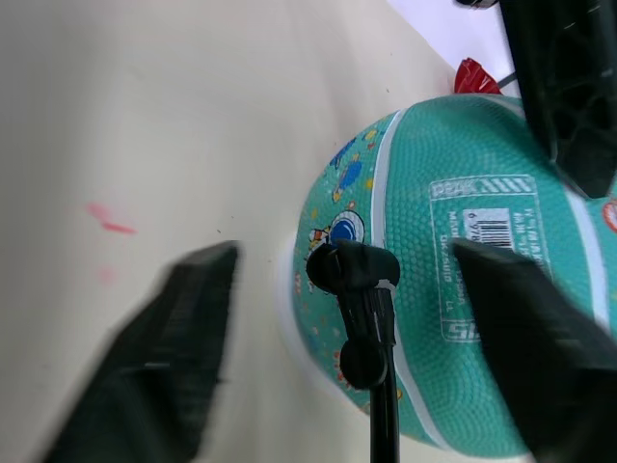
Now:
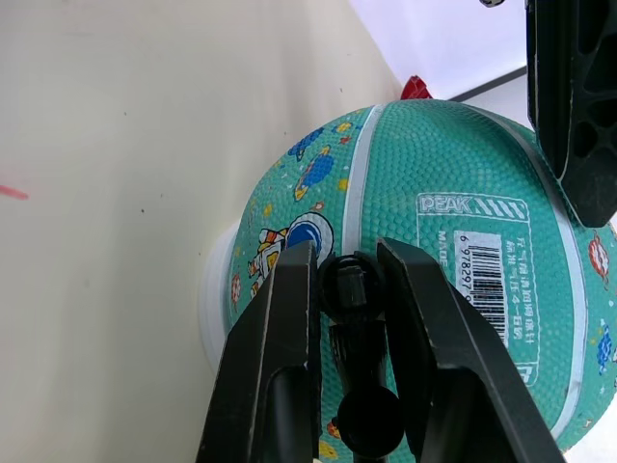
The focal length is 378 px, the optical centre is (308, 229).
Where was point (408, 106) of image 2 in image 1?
[425, 107]
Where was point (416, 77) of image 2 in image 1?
[469, 60]
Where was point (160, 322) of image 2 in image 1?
[242, 319]
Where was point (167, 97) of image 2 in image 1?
[226, 134]
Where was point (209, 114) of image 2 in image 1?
[263, 140]
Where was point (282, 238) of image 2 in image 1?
[326, 235]
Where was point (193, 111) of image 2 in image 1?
[249, 140]
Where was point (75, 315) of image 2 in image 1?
hidden
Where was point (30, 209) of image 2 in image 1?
[136, 240]
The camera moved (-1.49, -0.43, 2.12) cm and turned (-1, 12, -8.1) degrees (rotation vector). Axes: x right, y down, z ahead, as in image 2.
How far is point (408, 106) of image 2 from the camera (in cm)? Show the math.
In image 1: (425, 107)
Lens distortion: small
With the camera's turn undone = (425, 107) rotated by (1, -12, 8.1) degrees = (359, 117)
Parallax in x = 359 - 408 = -49 px
Pixels from centre = 359 - 308 = 51 px
Depth = (focal length * move right - pixels from centre * move ahead) / parallax = (378 * (-1.49) - 51 * 2.12) / (-49) = (-563.22 - 108.12) / (-49) = -671.34 / (-49) = 13.7 cm
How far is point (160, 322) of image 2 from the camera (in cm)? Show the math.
In image 1: (242, 319)
Lens distortion: small
With the camera's turn undone = (242, 319) rotated by (1, -12, 8.1) degrees = (144, 301)
Parallax in y = 301 - 322 = -21 px
Pixels from centre = 301 - 229 = 72 px
Depth = (focal length * move down - pixels from centre * move ahead) / parallax = (378 * (-0.43) - 72 * 2.12) / (-21) = (-162.54 - 152.64) / (-21) = -315.18 / (-21) = 15.0 cm
